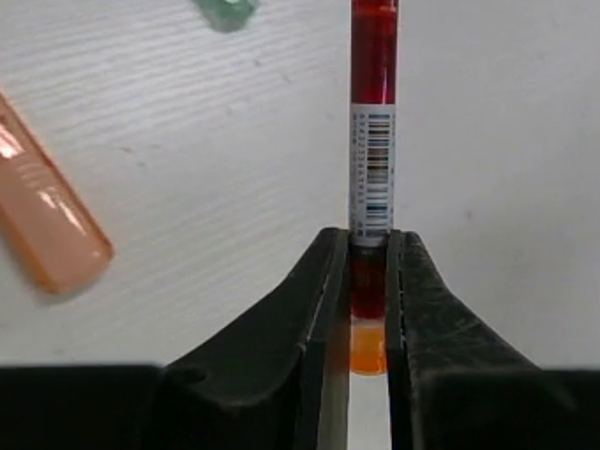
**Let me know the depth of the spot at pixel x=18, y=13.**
The depth is 26.7 centimeters.

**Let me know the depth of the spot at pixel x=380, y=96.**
The depth is 13.8 centimeters.

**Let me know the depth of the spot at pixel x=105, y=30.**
The depth is 27.6 centimeters.

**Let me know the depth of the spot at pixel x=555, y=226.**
The depth is 34.0 centimeters.

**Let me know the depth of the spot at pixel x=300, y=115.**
The depth is 30.0 centimeters.

